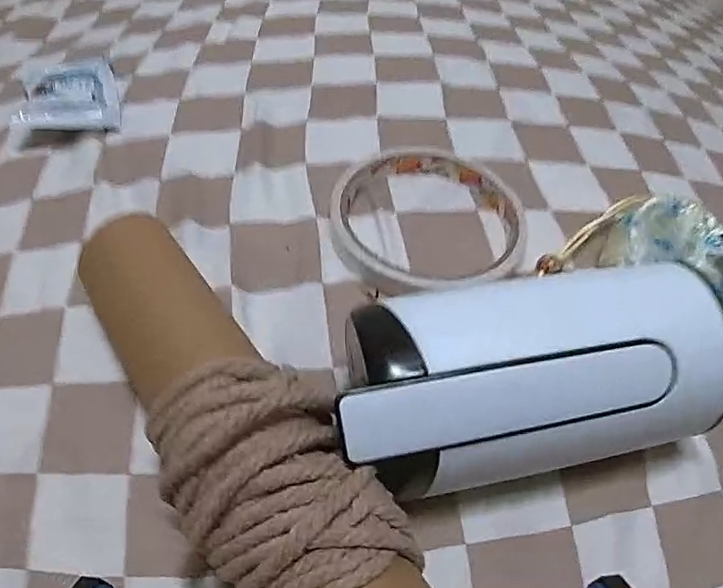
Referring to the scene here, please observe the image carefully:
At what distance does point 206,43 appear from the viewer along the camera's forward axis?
0.346 meters

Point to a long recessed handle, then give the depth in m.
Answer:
(539,389), 0.140 m

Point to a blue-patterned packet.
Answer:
(677,231)

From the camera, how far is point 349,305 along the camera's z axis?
0.703 feet

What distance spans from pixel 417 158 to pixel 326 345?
0.112 m

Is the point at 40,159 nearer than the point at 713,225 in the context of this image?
No

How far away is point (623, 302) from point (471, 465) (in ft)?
0.224

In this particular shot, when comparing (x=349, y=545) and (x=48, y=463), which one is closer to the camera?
(x=349, y=545)

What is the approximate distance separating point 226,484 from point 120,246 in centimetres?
10.5

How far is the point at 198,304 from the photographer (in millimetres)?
171

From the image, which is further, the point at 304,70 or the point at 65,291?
the point at 304,70

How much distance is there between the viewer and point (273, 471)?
124mm

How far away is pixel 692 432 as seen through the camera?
0.516 ft

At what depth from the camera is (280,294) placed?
21.5 cm

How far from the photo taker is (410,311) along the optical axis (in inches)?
6.03

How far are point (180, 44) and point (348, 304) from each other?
0.257 m

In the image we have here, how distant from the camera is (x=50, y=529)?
0.506 ft

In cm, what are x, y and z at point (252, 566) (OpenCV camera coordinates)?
(-2.6, 6.3, 11.6)

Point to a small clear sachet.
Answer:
(69, 93)

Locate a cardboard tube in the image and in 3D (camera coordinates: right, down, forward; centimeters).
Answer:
(173, 325), at (-5.8, 0.8, 16.3)

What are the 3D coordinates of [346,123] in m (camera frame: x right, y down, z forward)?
(-0.007, -0.092, 0.285)
